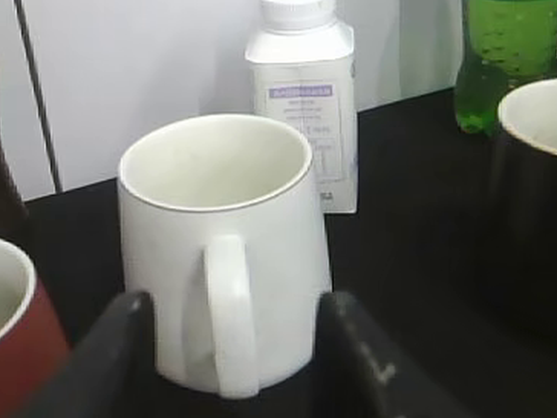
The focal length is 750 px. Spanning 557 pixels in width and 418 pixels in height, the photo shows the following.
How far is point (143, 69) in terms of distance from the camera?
45.7 cm

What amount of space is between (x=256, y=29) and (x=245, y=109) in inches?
4.20

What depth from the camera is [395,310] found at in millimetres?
349

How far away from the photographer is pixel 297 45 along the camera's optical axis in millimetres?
380

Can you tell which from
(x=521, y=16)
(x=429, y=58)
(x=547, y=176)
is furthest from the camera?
(x=429, y=58)

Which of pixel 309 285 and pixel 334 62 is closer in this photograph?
pixel 309 285

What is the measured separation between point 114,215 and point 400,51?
0.24 metres

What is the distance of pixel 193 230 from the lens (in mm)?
275

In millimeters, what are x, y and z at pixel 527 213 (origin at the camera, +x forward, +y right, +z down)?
(315, 99, 1)

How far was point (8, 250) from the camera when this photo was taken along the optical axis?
0.26 metres

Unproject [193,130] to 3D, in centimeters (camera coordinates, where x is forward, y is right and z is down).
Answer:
(33.5, -3.8, -3.5)

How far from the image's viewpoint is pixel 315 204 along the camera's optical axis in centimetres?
30.7

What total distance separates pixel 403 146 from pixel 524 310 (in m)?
0.17

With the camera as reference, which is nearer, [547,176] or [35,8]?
[547,176]

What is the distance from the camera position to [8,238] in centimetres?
37.9

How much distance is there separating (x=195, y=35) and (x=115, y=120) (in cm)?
7.3

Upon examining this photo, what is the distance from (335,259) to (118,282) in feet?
0.36

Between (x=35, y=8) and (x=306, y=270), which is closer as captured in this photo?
(x=306, y=270)

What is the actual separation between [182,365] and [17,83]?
21.4 cm

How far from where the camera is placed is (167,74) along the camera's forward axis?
0.47m

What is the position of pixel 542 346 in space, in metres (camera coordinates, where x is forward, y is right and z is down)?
(0.326, 0.107, 0.055)

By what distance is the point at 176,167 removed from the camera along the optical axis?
334 mm

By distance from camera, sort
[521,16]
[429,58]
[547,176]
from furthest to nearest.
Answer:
1. [429,58]
2. [521,16]
3. [547,176]
